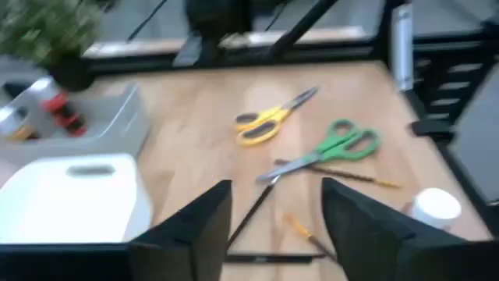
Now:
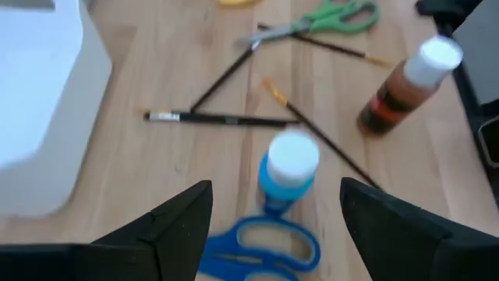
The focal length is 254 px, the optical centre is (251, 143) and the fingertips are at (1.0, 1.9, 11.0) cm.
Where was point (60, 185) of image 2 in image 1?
out of view
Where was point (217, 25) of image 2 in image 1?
[240, 164]
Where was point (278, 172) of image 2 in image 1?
out of view
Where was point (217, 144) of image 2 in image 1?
out of view
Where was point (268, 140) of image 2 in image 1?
[296, 278]
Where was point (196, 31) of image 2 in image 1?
[221, 172]
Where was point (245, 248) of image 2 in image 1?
out of view
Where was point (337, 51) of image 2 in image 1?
[349, 178]
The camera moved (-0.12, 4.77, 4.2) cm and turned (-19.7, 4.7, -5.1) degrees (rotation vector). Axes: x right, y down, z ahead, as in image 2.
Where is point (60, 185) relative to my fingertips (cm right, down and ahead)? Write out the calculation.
In image 1: out of view, so can't triangulate
Estimated depth ≈ 20.3 cm
Right of the camera ≈ -15.5 cm
Down from the camera ≈ 3.4 cm
Offset = (right, down, depth) - fingertips = (-15.5, 3.4, 20.3) - (1.0, 1.9, 11.0) = (-16.5, 1.5, 9.3) cm
Between the fingers? no
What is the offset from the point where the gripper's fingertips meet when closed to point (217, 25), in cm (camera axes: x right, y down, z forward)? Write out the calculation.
In image 1: (240, 164)
Lens distortion: small
With the camera's turn undone = (240, 164) rotated by (19.7, -4.7, 5.1) degrees = (220, 73)
Shift in y = 73 - 25 = 48 px
Pixels from centre = 73 - 143 = -70 px
Depth = (focal length · move down - pixels from centre · move ahead) / shift = (254 · 4.77 - (-70) · 4.2) / 48 = (1211.58 - (-294)) / 48 = 1505.58 / 48 = 31.4 cm
Right of the camera ≈ -4.3 cm
Down from the camera ≈ -14.7 cm
Offset = (right, down, depth) - fingertips = (-4.3, -14.7, 31.4) - (1.0, 1.9, 11.0) = (-5.3, -16.6, 20.4) cm
Between the fingers? no
